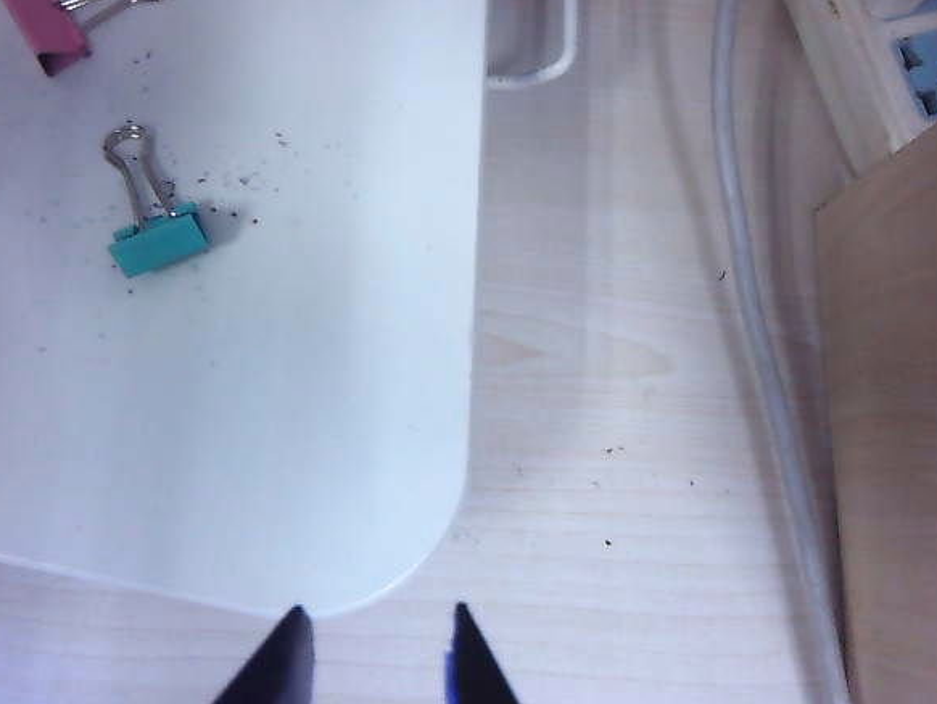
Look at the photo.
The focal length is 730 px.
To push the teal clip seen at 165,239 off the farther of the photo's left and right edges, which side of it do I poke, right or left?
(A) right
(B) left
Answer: B
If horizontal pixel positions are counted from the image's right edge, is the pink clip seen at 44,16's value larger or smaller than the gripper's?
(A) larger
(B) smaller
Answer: A
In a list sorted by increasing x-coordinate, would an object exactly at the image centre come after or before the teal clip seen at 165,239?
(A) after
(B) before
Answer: A
